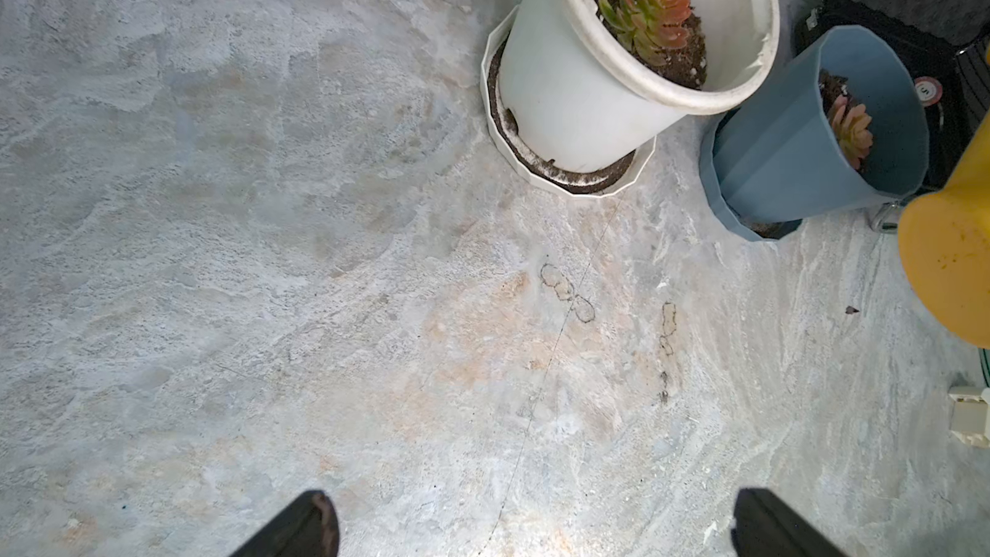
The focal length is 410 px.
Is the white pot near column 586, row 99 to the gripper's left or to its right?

Going by the photo, right.

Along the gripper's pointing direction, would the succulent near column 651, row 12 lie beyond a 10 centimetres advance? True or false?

true

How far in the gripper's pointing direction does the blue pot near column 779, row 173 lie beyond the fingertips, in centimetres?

Around 28.6 centimetres forward.

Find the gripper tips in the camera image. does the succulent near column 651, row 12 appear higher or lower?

The succulent near column 651, row 12 is higher in the camera image.

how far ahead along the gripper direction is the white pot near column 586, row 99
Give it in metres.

The white pot near column 586, row 99: 0.212 metres.

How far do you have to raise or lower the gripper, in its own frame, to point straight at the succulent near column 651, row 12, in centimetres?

Move the gripper 10.8 centimetres up.

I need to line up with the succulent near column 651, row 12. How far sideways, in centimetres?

It comes to 7.5 centimetres right.

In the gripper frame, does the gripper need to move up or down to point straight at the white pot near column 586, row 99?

It's up in the gripper's frame.

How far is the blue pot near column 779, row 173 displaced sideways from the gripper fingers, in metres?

0.206 metres right, roughly.

